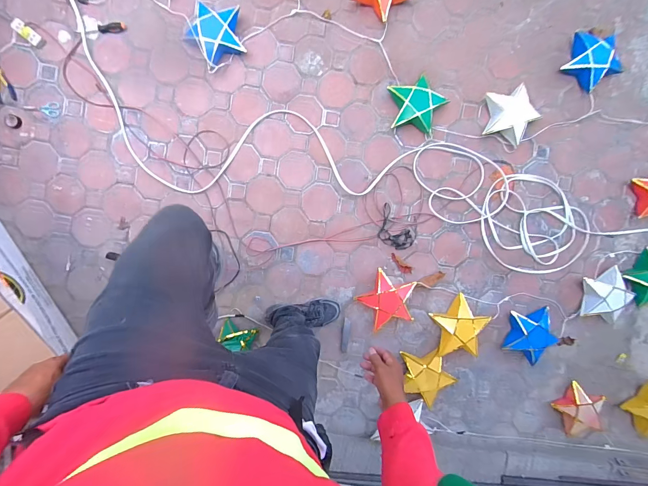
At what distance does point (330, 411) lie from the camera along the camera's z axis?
136.6 cm

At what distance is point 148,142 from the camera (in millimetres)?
1306

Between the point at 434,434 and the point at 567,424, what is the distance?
23.75 inches

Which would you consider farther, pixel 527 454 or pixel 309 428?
pixel 527 454

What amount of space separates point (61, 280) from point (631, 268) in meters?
2.408

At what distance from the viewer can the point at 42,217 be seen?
1.338 m

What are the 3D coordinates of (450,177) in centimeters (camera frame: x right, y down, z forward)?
(53.3, -27.7, 134.6)

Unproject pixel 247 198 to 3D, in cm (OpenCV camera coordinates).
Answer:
(-32.1, -18.6, 133.0)

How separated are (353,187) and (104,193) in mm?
1042

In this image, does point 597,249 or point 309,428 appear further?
point 597,249

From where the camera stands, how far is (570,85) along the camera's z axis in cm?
125.8

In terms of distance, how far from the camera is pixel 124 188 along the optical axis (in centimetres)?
132.0

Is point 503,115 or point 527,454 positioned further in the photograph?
point 527,454

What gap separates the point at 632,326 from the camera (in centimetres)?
139.6

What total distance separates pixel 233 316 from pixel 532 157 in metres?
1.412

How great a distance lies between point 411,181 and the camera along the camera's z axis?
1327mm

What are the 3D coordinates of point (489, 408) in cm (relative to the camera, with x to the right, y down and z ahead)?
(72.7, 72.4, 139.7)

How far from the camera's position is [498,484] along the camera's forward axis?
1.414m

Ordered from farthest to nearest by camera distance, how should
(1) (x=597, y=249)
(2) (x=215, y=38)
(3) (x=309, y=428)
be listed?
(1) (x=597, y=249), (2) (x=215, y=38), (3) (x=309, y=428)

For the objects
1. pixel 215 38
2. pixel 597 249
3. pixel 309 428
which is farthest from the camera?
pixel 597 249

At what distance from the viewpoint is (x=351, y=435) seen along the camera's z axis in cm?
135.5

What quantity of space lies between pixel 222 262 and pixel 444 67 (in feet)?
4.081

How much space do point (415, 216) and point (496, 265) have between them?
0.408m
